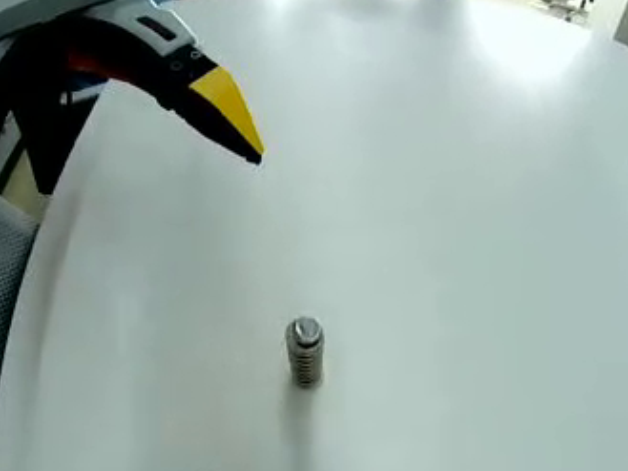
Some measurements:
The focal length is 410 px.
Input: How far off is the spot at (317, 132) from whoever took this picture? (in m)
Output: 0.328 m
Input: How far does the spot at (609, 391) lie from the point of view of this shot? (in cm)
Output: 19.5 cm
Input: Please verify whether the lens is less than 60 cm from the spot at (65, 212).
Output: Yes
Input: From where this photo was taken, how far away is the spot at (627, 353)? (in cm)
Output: 21.1 cm
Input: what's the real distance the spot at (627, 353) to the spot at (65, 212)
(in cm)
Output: 43.2 cm
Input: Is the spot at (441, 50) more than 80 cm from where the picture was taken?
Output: No
